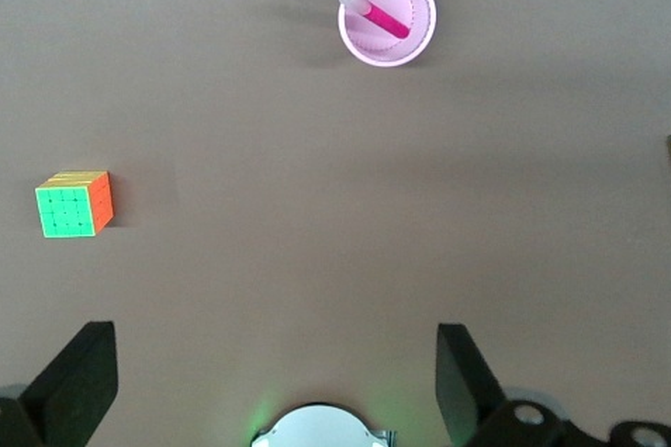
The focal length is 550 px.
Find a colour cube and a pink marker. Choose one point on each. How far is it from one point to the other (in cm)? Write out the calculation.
Colour cube: pixel (73, 207), depth: about 59.9 cm
Pink marker: pixel (381, 17), depth: about 54.2 cm
Offset in the image plane: about 38.5 cm
Depth offset = 59.9 - 54.2 = 5.7 cm
Straight-line distance = sqrt(offset in the image plane^2 + depth offset^2) = sqrt(38.5^2 + 5.7^2) = 38.9 cm
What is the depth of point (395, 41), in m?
0.60
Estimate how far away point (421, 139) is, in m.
0.63
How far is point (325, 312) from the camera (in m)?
0.69
